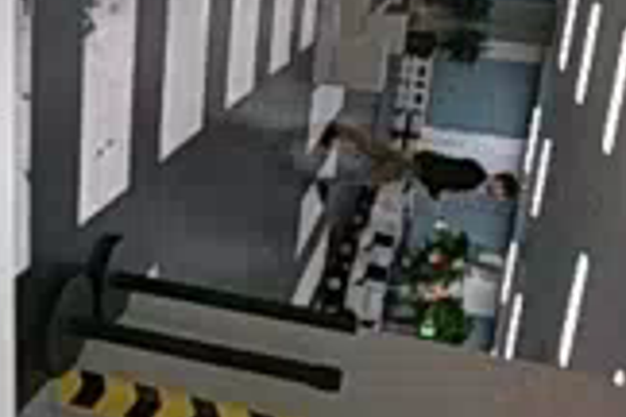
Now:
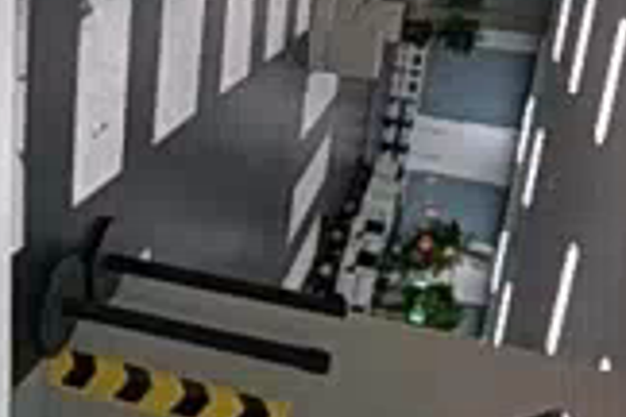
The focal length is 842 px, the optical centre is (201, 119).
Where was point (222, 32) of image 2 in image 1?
[226, 47]
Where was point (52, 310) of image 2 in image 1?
[59, 330]
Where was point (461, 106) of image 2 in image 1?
[467, 117]
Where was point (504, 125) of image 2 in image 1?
[511, 136]
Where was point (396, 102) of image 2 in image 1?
[402, 114]
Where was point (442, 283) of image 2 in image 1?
[452, 296]
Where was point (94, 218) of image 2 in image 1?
[101, 236]
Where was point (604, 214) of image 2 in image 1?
[614, 224]
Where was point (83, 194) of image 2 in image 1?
[89, 213]
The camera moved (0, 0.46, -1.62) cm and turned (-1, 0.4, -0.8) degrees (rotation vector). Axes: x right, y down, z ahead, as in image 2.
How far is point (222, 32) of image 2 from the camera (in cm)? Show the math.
Same point in image 1: (226, 47)
Lens distortion: small
With the camera's turn undone = (226, 47) rotated by (1, -0.4, 0.8) degrees = (221, 33)
Disparity in x = 221 - 222 = -1 px, too small to triangulate
Depth by eye ≈ 411.5 cm
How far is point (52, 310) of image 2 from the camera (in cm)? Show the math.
Same point in image 1: (59, 330)
Lens distortion: small
With the camera's turn undone = (59, 330) rotated by (1, -0.4, 0.8) degrees = (51, 313)
Disparity in y = 313 - 310 = 3 px, too small to triangulate
Depth by eye ≈ 259.9 cm
